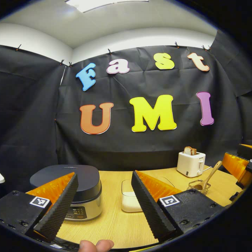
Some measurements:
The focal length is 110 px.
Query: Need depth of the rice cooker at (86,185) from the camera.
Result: 8.5 inches, roughly.
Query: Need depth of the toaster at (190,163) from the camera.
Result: 20.4 inches, roughly.
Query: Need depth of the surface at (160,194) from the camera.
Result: 3.3 inches, roughly.
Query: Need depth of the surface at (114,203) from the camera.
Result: 13.3 inches, roughly.
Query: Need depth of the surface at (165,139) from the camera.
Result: 28.8 inches, roughly.
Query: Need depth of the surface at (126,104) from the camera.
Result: 32.3 inches, roughly.
